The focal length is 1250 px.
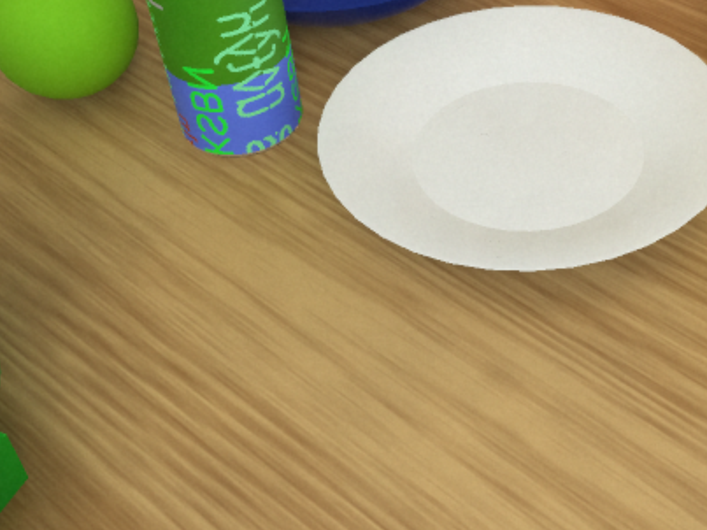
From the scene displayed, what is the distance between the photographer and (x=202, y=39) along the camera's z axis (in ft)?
1.641

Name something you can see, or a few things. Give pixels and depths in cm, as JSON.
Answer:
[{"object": "plate", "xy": [528, 137], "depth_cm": 52.9}]

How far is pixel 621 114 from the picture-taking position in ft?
1.747

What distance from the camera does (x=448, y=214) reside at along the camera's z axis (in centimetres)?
49.9

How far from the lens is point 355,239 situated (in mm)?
502
